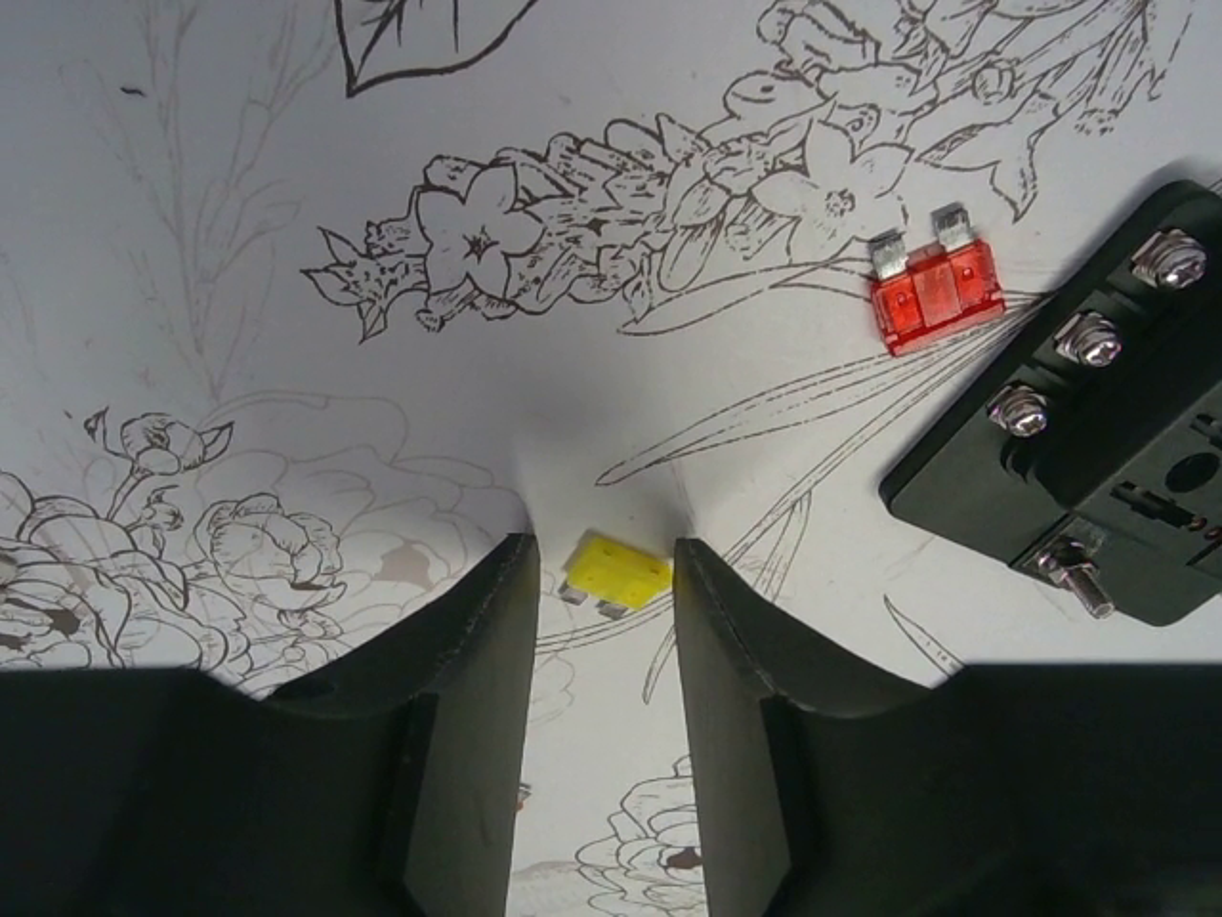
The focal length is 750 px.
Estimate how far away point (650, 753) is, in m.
0.20
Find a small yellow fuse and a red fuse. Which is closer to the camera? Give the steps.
Small yellow fuse: at (608, 572), depth ≈ 15.6 cm
Red fuse: at (936, 291), depth ≈ 11.7 cm
Compare the depths: 11.7 < 15.6
Closer: red fuse
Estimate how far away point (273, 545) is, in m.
0.15
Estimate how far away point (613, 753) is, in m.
0.20
